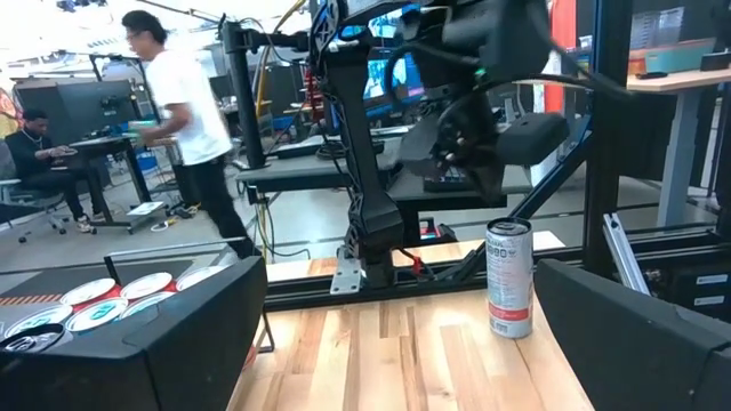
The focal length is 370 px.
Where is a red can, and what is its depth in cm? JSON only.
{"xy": [99, 290], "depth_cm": 42.3}
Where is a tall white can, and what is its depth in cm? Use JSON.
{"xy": [508, 243], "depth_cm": 44.9}
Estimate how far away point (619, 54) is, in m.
0.48
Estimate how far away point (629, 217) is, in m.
2.62
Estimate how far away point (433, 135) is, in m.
0.35
